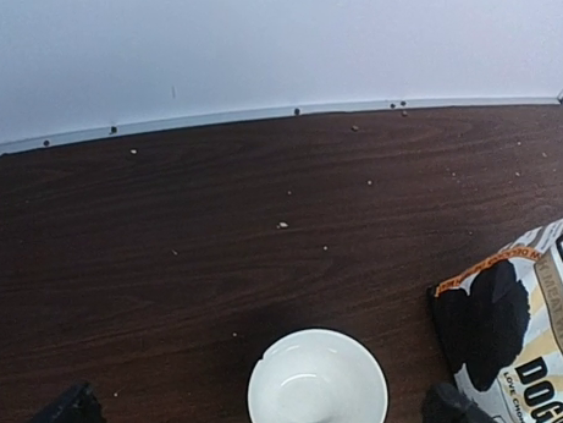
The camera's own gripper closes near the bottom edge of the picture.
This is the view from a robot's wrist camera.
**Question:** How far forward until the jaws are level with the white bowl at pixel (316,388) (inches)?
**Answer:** about 7.2 in

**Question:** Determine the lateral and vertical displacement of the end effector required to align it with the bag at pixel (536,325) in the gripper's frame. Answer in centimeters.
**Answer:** 20.1 cm to the right, 9.8 cm down

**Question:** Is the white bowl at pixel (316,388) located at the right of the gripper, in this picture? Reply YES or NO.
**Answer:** YES

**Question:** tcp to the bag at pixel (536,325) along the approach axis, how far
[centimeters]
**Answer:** about 12.2 cm

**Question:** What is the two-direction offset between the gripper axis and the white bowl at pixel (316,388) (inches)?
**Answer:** 2.0 in to the right, 8.5 in down

